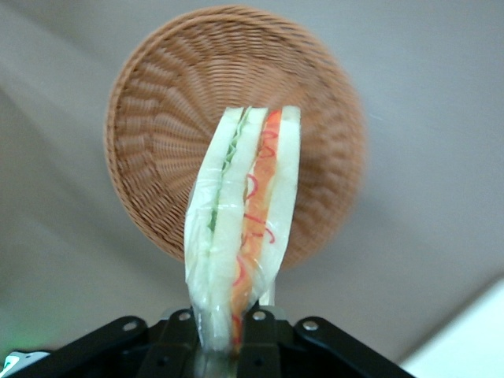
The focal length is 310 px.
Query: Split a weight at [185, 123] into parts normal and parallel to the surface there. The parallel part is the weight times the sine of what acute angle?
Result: About 8°.
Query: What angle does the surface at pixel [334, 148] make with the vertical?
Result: About 37°.
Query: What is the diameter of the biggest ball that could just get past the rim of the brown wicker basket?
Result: About 10.6 inches.
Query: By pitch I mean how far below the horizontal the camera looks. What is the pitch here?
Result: About 72°.
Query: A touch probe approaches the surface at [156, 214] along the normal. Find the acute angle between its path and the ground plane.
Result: About 36°.
